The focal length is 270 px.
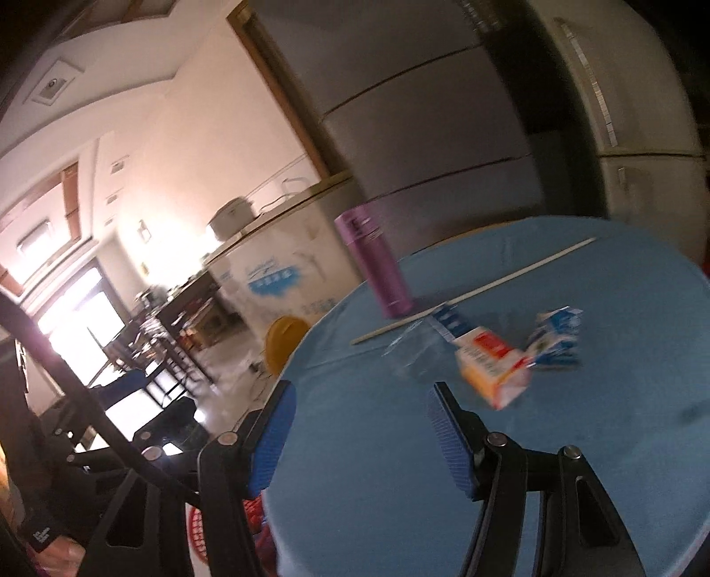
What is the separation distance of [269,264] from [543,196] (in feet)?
4.194

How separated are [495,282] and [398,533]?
44.7 centimetres

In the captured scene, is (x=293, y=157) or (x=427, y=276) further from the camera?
(x=293, y=157)

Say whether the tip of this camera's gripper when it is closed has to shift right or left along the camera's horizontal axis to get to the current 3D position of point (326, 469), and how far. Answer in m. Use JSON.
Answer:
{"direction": "left", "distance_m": 0.046}

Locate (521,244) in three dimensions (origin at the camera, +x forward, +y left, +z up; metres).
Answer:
(0.543, -0.377, 0.159)

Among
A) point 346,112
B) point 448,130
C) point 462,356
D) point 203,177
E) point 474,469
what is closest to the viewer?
point 474,469

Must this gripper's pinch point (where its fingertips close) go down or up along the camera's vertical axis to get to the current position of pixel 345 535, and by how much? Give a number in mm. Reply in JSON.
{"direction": "down", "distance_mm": 215}

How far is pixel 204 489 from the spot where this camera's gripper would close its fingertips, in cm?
8.8

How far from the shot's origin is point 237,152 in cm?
174.3

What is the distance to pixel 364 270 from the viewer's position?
20.18 inches

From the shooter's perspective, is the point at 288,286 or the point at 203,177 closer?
the point at 288,286

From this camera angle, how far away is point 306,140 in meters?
1.480

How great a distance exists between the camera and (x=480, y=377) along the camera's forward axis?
0.295 metres

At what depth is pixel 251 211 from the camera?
1523mm

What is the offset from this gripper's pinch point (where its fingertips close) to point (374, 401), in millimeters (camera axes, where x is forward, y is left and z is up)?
(264, -21, -95)

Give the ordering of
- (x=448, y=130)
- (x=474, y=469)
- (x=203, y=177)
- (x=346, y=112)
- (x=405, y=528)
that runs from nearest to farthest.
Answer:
(x=474, y=469), (x=405, y=528), (x=448, y=130), (x=346, y=112), (x=203, y=177)

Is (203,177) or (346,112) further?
(203,177)

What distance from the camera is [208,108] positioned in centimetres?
153.1

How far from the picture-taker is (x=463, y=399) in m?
0.322

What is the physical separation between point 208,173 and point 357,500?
2.660 m

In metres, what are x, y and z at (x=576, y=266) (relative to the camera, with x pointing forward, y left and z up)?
(0.393, -0.414, 0.089)

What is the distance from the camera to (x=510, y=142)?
567mm

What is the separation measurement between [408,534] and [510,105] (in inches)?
36.03

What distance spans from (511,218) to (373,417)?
0.718 m

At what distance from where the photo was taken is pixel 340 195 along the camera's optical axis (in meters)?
1.167

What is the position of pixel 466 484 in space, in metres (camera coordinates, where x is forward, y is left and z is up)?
(0.067, -0.033, -0.052)

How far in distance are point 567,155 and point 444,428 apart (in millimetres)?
1547
